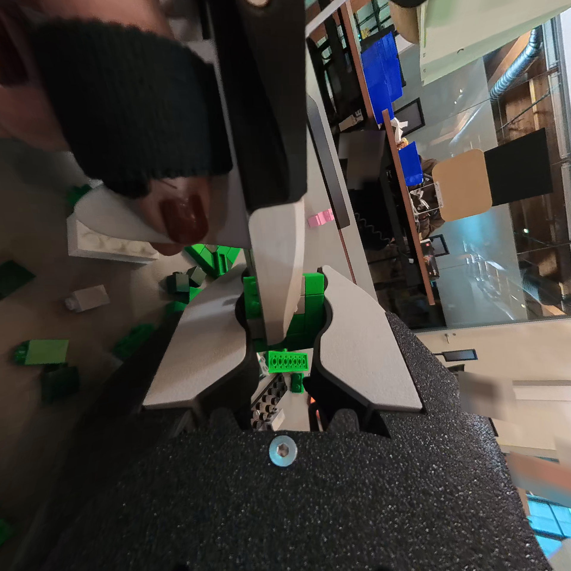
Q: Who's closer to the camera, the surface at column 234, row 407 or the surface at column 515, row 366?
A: surface at column 234, row 407
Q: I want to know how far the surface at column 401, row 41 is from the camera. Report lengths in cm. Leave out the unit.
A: 285
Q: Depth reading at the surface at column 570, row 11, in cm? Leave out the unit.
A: 228
